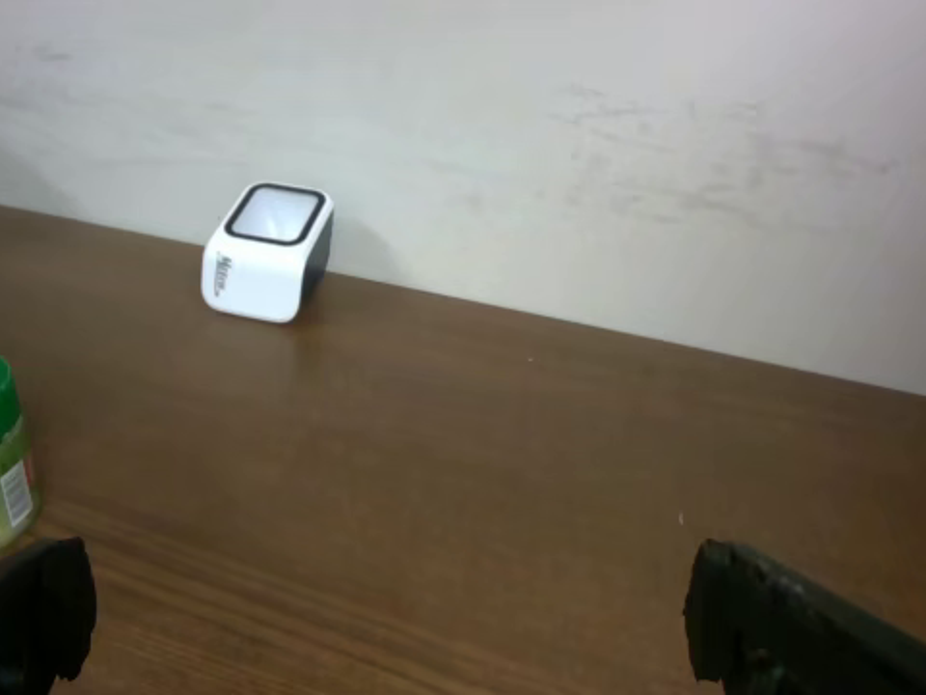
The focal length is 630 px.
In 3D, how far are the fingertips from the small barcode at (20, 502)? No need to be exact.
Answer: 28 cm.
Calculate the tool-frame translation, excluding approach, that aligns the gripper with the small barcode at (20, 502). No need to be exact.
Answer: 18 cm left, 12 cm down.
